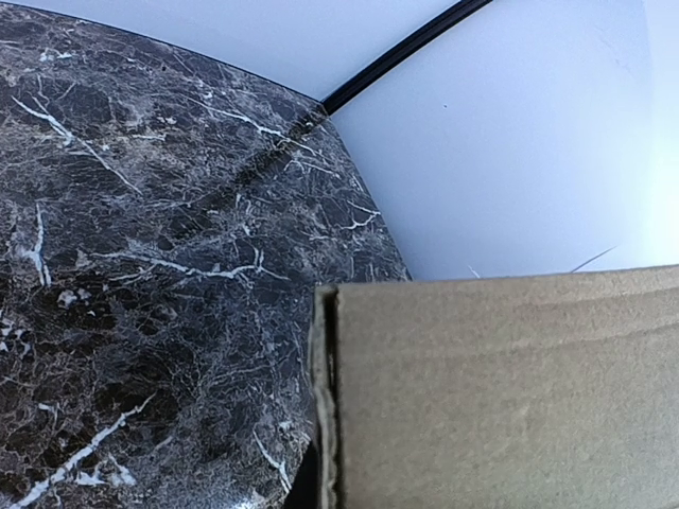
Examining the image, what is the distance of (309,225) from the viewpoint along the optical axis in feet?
1.701

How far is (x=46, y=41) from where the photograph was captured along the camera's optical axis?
271 mm

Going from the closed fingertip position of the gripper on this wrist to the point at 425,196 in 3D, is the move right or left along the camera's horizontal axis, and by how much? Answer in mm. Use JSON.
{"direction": "right", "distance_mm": 205}

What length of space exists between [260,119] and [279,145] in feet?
0.179

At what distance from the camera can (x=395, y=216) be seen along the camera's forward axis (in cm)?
80.9

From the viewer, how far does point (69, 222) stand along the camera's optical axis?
0.243 m

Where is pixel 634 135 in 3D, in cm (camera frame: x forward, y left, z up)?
(50.6, -59.1, 23.5)

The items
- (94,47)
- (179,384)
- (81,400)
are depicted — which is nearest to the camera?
(81,400)

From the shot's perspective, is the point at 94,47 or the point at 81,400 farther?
the point at 94,47

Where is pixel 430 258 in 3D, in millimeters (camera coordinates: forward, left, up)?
(774, -217, -4)

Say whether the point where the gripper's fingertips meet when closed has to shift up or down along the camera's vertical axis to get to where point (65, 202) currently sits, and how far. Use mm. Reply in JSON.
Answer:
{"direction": "up", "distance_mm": 99}

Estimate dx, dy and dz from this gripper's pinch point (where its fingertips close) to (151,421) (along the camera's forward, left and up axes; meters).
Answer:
(0.137, 0.136, -0.069)

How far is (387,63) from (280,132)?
37.2 centimetres

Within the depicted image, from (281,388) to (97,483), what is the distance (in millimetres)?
200

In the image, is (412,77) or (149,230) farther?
(412,77)

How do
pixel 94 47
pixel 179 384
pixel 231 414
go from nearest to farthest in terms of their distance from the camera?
1. pixel 179 384
2. pixel 231 414
3. pixel 94 47

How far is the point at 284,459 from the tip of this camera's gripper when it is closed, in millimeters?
253

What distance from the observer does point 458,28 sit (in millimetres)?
680

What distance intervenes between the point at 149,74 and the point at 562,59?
75.4 cm

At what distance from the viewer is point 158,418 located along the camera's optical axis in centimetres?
23.6

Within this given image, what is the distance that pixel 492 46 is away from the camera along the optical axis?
0.646 meters

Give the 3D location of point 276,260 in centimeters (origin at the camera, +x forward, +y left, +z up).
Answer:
(42.7, 6.4, -0.5)

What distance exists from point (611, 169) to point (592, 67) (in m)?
0.215

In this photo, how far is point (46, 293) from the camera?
207 mm

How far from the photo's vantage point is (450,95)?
0.714m

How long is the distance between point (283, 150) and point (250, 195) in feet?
0.483

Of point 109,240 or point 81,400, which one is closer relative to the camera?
point 81,400
